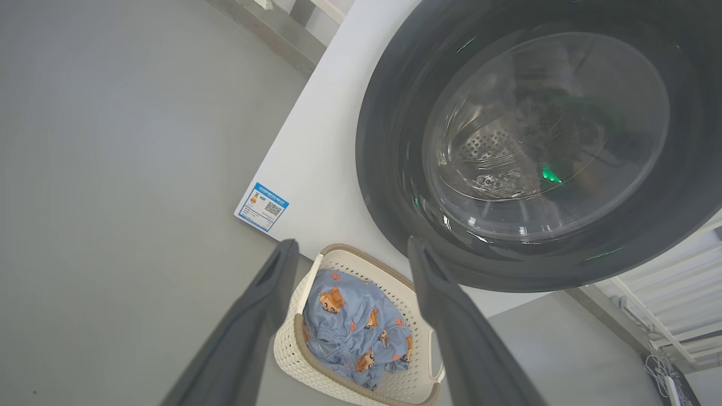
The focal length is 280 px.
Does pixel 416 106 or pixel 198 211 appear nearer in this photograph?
pixel 416 106

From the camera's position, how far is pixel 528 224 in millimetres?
447

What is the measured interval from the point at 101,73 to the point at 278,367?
26.52 inches

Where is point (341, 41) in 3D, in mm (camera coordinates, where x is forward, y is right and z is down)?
(322, -18, -182)

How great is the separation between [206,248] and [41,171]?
26.5 centimetres

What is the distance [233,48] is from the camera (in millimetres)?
870

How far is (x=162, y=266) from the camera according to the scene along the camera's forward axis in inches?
17.21

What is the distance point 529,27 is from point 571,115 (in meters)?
0.144

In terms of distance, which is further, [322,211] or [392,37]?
[322,211]

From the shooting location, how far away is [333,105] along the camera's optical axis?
0.365 metres

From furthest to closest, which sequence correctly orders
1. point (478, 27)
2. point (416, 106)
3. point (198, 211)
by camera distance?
point (198, 211)
point (416, 106)
point (478, 27)

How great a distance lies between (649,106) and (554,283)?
276 millimetres

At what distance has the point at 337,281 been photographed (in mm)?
506

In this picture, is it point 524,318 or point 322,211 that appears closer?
point 322,211

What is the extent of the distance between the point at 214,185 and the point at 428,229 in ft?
1.419

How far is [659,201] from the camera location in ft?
1.117

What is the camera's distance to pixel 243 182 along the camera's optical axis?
613 mm

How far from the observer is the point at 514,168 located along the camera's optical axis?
0.422 m

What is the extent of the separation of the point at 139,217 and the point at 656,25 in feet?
2.343

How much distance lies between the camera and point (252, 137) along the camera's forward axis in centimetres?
71.0

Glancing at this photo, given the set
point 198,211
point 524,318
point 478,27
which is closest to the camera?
point 478,27

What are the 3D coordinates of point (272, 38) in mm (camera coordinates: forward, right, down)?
(1021, -310, -590)

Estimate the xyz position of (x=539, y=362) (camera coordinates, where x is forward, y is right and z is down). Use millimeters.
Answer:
(920, 621, 559)
